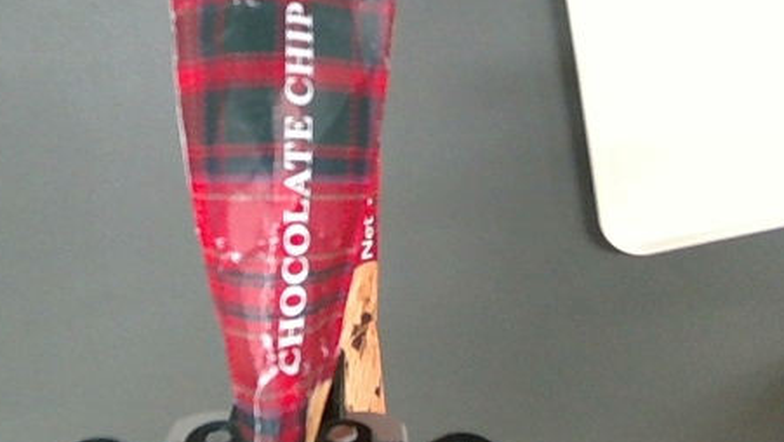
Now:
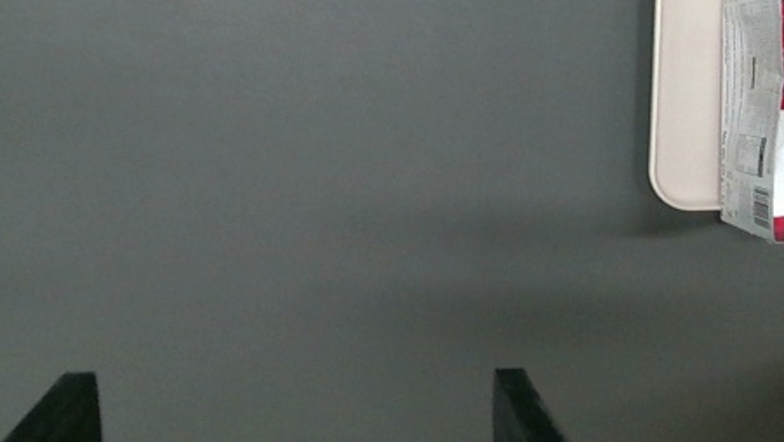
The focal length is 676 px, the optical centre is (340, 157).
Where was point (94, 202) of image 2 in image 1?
[58, 355]
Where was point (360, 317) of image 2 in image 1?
hidden
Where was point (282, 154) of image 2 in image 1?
hidden
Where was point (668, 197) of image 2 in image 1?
[622, 243]
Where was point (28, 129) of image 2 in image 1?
out of view
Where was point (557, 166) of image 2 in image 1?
[506, 235]
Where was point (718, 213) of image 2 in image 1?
[675, 247]
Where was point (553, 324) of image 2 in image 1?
[532, 381]
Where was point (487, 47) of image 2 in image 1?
[412, 135]
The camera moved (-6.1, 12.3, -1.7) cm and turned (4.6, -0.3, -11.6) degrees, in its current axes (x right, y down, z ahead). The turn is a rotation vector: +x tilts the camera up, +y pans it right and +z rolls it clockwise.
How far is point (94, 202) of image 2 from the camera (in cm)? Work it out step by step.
Match in image 1: (58, 355)
Lens distortion: small
With the camera's turn undone = (58, 355) rotated by (-4.6, 0.3, 11.6) degrees = (15, 352)
Parallax in y = 352 - 202 = 150 px
Pixels from centre = 352 - 157 = 195 px
Depth = (focal length * move down - pixels from centre * move ahead) / parallax = (676 * 12.3 - 195 * (-1.7)) / 150 = (8314.8 - (-331.5)) / 150 = 8646.3 / 150 = 57.6 cm
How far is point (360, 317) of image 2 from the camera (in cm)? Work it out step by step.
Match in image 1: hidden, so can't triangulate
Depth by eye ≈ 58.3 cm
